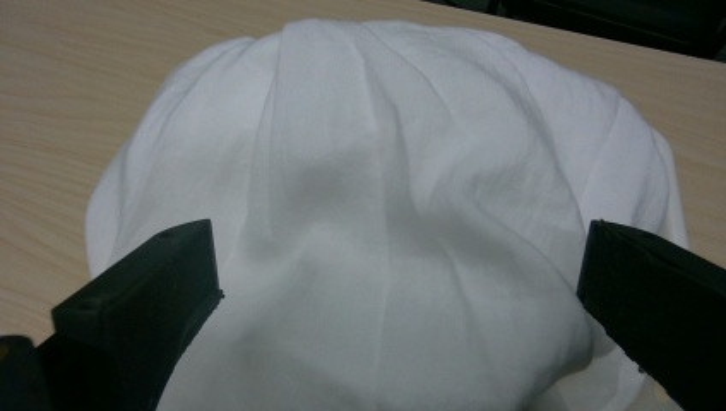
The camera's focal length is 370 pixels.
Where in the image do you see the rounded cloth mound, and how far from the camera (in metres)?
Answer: <386, 213>, 0.115 meters
